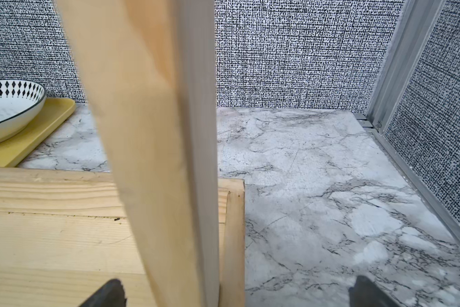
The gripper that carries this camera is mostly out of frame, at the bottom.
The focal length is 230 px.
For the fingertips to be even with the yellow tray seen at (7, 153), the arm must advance 22.8 centimeters.
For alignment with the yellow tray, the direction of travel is left.
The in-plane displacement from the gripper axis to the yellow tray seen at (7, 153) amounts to 32.2 centimeters left and 4.5 centimeters down.
